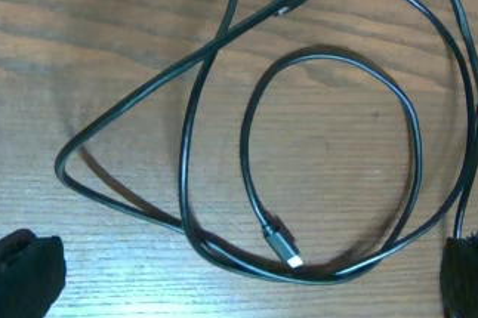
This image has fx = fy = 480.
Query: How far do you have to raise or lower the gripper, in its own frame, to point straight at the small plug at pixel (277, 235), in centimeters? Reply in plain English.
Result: In the gripper's own frame, the vertical correction needed to align with the small plug at pixel (277, 235) is 12.6 cm down.
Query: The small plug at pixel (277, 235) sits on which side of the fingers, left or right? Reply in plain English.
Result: With the gripper as reference, the small plug at pixel (277, 235) sits to the right.
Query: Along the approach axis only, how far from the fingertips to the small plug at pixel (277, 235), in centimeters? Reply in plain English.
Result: Moving straight along its axis, the tool tip reaches the level of the small plug at pixel (277, 235) after 14.2 cm.
